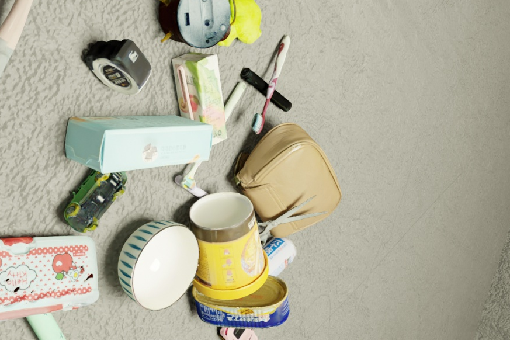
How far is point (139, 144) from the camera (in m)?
0.631
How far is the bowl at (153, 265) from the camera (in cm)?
71.6
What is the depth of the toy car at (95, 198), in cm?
64.4
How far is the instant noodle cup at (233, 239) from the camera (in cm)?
77.8
